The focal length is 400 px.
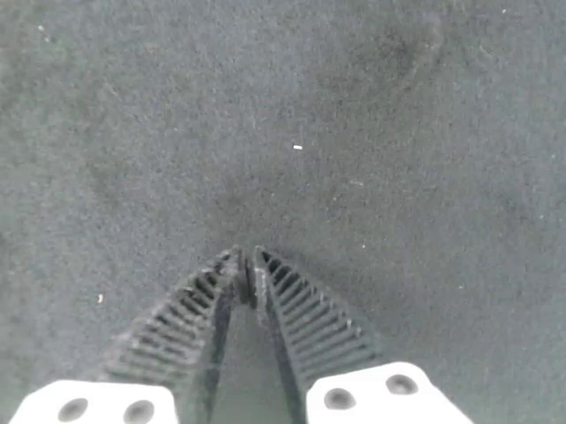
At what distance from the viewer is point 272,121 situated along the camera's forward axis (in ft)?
0.42

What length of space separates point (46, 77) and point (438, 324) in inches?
6.00

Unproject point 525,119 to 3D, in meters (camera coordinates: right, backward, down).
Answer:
(0.090, -0.147, -0.032)

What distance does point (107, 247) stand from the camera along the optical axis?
0.402 ft

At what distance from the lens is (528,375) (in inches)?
6.25

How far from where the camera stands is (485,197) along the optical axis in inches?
5.78

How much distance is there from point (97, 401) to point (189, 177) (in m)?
0.07

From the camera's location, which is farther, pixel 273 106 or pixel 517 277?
pixel 517 277

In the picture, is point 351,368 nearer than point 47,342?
Yes

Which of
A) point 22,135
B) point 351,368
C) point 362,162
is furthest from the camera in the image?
point 362,162

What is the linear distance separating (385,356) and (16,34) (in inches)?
5.04

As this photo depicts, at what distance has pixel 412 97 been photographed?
13.7cm

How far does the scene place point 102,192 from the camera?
4.75 inches

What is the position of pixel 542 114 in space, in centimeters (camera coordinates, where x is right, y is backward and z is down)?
(9.7, -14.8, -3.4)

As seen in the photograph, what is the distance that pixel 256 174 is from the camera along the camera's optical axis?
0.424 ft

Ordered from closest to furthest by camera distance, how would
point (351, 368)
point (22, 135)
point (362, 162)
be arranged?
point (351, 368) < point (22, 135) < point (362, 162)

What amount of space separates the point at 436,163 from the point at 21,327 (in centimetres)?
14.3

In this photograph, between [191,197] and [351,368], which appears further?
[191,197]

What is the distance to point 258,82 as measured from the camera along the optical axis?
12.7cm

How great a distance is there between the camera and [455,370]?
0.15 metres

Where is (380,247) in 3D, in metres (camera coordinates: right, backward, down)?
(0.036, -0.141, 0.014)

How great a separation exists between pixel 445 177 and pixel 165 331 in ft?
0.35

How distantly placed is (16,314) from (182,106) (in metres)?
0.08
